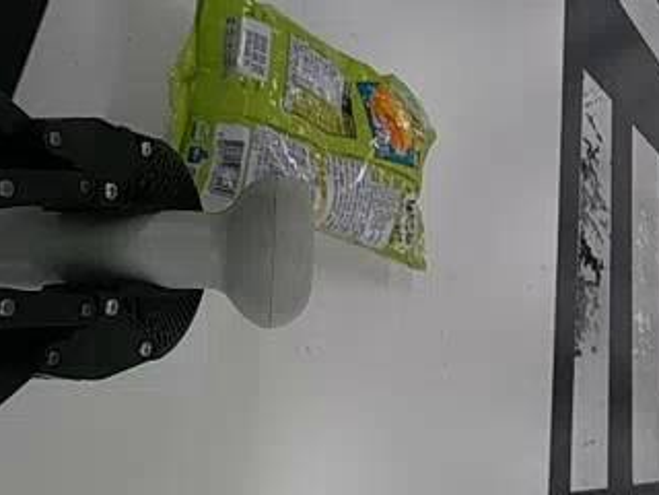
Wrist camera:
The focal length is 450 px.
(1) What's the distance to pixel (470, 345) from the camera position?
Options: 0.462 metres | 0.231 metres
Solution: 0.462 metres
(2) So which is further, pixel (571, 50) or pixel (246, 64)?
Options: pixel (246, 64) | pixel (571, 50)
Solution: pixel (571, 50)
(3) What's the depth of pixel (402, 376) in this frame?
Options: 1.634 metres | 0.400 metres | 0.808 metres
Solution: 0.400 metres
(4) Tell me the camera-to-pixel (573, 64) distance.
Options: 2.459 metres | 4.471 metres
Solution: 2.459 metres
